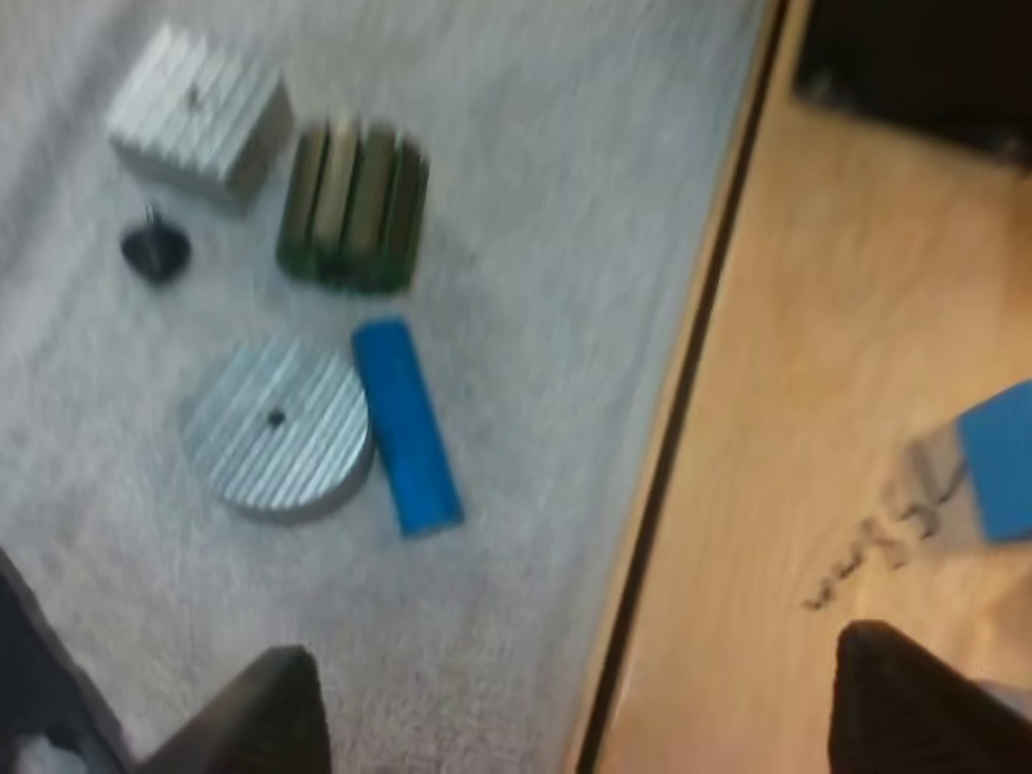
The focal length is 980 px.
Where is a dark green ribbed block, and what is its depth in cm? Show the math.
Location: (352, 213)
Endpoints: (340, 287), (368, 130)
Apparent size = √((368 - 340)² + (287 - 130)²) = 159 px
Actual size ≈ 4.6 cm
Distance = focal length × actual size / apparent size = 980 × 4.6 / 159 = 28.4 cm
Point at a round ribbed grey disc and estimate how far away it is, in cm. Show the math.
Location: (278, 439)
Endpoints: (186, 448), (367, 415)
Apparent size = √((367 - 186)² + (448 - 415)²) = 184 px
Actual size ≈ 4.6 cm
Distance = focal length × actual size / apparent size = 980 × 4.6 / 184 = 24.5 cm
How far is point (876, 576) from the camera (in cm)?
28.6
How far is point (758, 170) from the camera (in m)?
0.327
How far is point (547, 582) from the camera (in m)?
0.274
